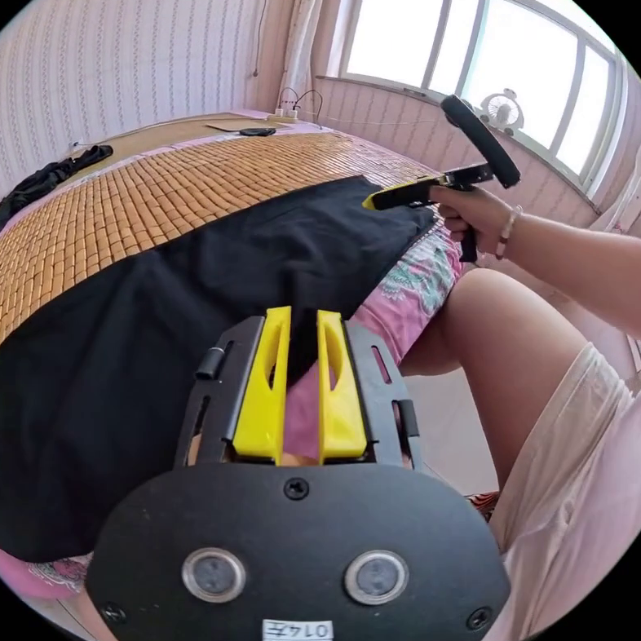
how far between the spot at x=219, y=141 and the spot at x=178, y=136
I need it in millimetres.
296 mm
I need the depth offset of the spot at x=178, y=136 relative to the spot at x=217, y=156, please. I need it in millimetres.
150 mm
How long would a straight line from the spot at x=361, y=141 to the spot at x=155, y=408 be (millimetres)?
1315 mm
Is the spot at x=219, y=141 farther from the camera than the spot at x=155, y=408? Yes or no?
yes
